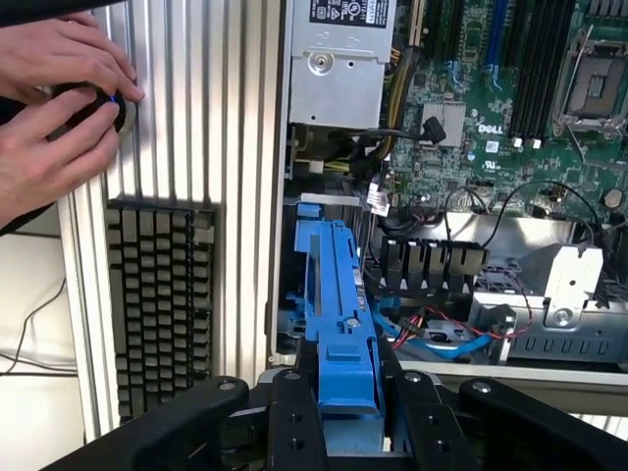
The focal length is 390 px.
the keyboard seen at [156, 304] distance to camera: 0.465 m
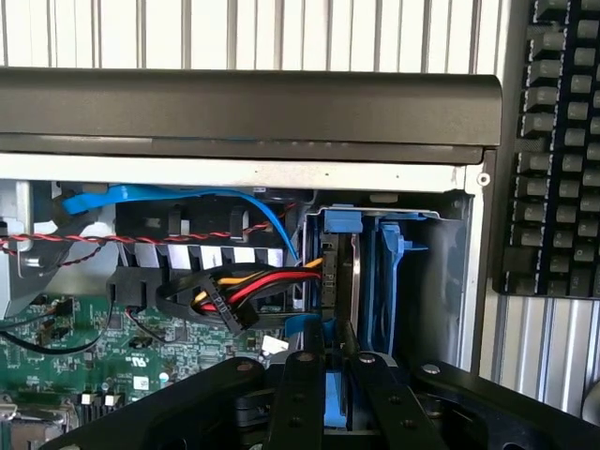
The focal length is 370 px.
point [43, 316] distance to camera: 0.315 m
